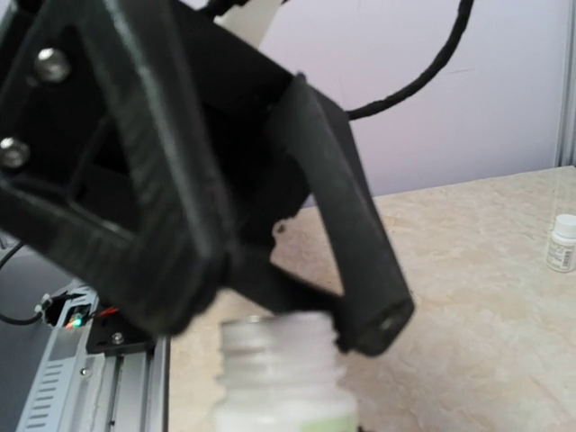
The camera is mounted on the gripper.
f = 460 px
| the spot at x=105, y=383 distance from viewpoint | 38 cm. |
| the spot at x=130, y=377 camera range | 39 cm. |
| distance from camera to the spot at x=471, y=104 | 74 cm. |
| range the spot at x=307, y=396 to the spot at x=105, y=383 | 37 cm. |
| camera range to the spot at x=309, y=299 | 11 cm. |
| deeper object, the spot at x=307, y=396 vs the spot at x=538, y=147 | The spot at x=538, y=147. |
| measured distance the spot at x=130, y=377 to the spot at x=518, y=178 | 67 cm. |
